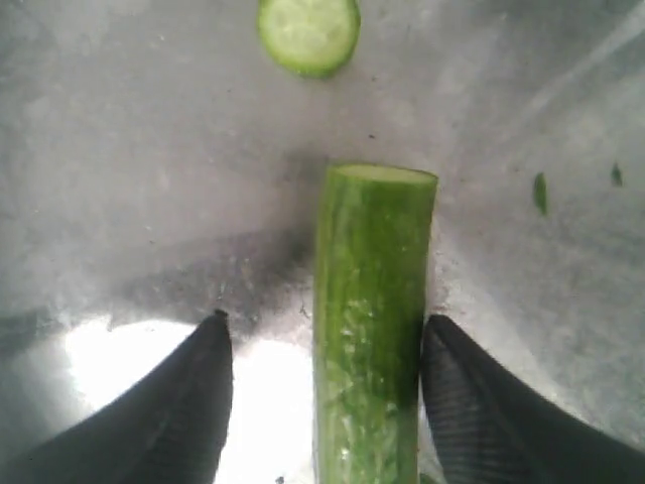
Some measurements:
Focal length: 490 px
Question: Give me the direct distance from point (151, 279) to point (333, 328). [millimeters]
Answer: About 58 millimeters.

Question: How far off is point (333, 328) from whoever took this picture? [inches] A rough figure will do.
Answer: About 4 inches.

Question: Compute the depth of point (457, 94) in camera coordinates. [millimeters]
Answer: About 134 millimeters.

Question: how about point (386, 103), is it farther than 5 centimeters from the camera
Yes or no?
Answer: Yes.

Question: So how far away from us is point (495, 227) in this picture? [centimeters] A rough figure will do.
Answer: About 14 centimeters.

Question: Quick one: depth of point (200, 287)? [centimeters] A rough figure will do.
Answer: About 14 centimeters.

